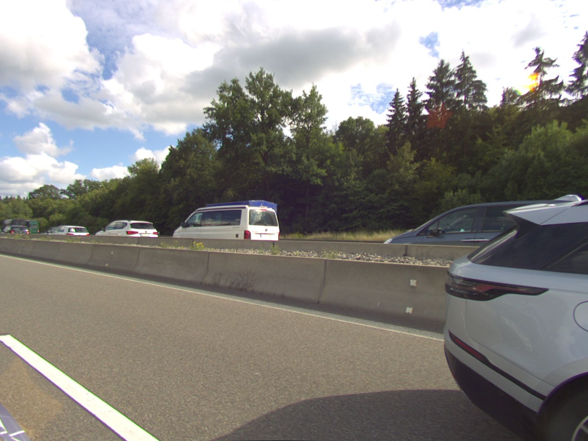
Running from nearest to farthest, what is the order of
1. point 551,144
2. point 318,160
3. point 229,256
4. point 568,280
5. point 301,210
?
point 568,280 < point 301,210 < point 229,256 < point 551,144 < point 318,160

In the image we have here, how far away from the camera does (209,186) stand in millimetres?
74314

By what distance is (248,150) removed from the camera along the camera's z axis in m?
47.5

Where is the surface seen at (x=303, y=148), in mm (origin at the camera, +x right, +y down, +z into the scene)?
(1374, -10357, 54358)

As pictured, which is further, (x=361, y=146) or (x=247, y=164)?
(x=361, y=146)

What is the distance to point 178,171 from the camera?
69411 mm

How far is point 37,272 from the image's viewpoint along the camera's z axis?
11762 millimetres

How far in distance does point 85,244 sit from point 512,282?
1582 cm

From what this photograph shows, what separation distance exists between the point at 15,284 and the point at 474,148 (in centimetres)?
5512

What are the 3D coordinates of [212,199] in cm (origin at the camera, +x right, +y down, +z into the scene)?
(-1528, -387, 6790)

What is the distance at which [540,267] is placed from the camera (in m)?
2.06

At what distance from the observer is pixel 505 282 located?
1.99 meters

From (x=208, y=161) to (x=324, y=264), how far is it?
70339 millimetres

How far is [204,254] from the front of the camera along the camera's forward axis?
913 cm

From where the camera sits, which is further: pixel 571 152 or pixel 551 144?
pixel 551 144

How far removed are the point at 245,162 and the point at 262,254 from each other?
50.2m

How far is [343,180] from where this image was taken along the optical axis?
50565mm

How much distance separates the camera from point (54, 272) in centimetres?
1166

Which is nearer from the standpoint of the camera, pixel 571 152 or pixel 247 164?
pixel 571 152

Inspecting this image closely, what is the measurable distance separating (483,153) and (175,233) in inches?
1879

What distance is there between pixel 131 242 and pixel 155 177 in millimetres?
69445

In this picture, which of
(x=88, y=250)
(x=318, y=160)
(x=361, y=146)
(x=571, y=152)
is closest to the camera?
(x=88, y=250)

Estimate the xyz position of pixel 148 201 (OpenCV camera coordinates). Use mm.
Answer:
(-30162, -3913, 74433)
